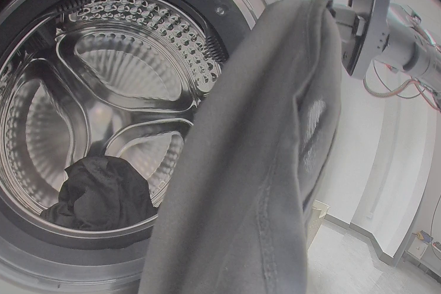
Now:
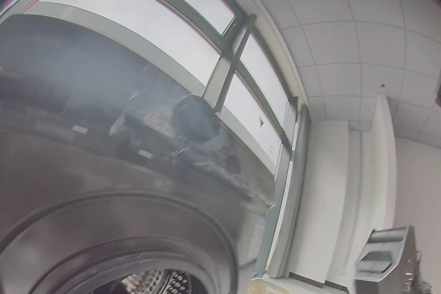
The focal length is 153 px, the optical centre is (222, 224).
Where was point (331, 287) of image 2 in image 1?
[355, 231]
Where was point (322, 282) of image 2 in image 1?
[348, 223]
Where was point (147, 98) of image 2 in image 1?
out of view
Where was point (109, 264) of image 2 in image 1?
moved
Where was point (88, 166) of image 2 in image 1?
out of view
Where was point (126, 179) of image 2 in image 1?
out of view
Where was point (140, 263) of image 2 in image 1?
moved
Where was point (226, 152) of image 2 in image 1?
out of view
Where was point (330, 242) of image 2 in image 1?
[361, 180]
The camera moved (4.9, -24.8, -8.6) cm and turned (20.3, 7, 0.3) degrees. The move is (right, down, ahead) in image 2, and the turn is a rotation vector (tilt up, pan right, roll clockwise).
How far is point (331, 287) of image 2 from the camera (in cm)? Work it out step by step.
Match in image 1: (355, 231)
Lens distortion: too large to triangulate
Estimated depth ~ 204.7 cm
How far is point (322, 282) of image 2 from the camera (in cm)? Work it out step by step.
Match in image 1: (348, 223)
Lens distortion: too large to triangulate
Estimated depth ~ 197.8 cm
